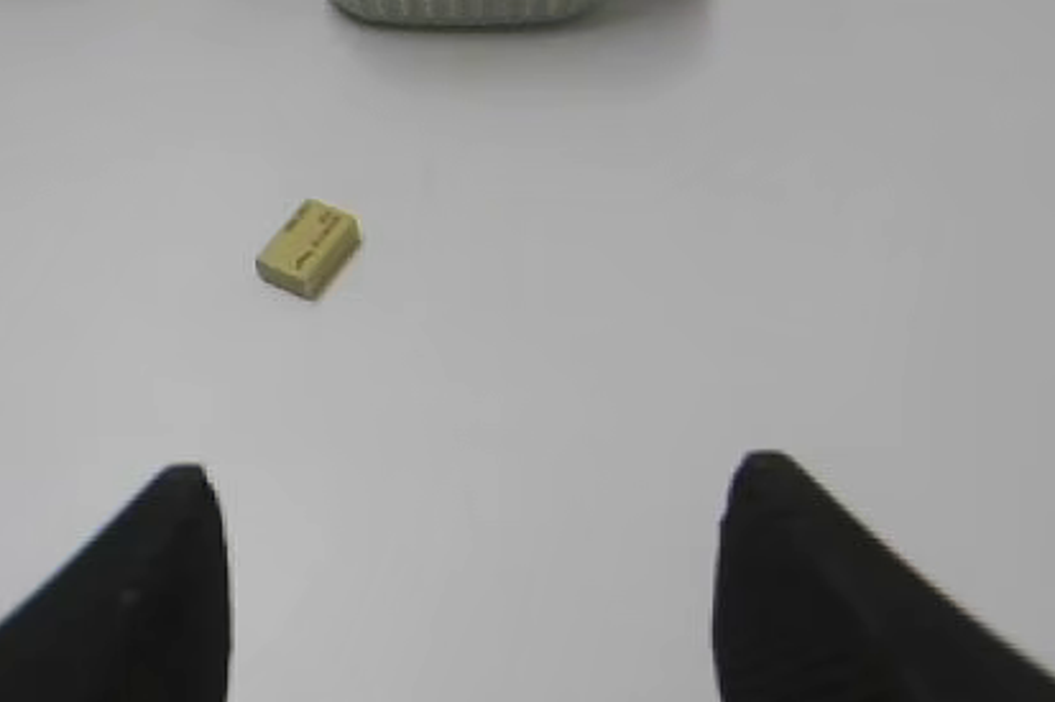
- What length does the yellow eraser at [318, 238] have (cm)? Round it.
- 3cm
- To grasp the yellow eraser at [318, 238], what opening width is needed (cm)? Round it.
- 2cm
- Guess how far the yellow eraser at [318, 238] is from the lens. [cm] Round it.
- 42cm
